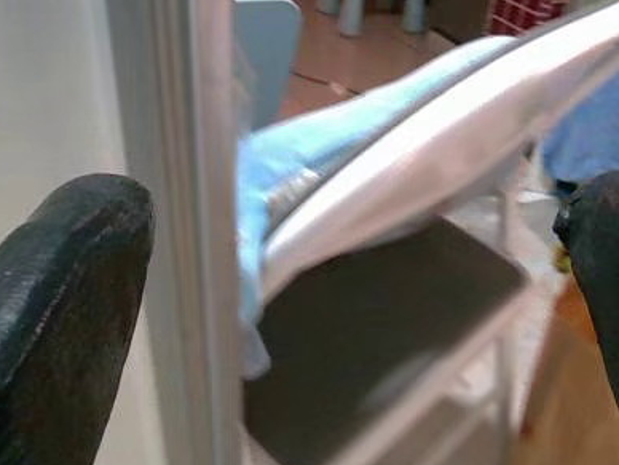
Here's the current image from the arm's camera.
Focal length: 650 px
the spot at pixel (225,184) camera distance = 11 inches
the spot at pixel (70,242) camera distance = 3 inches
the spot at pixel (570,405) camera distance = 32 inches
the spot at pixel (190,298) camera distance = 12 inches
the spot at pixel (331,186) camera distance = 13 inches
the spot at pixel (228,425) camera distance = 15 inches
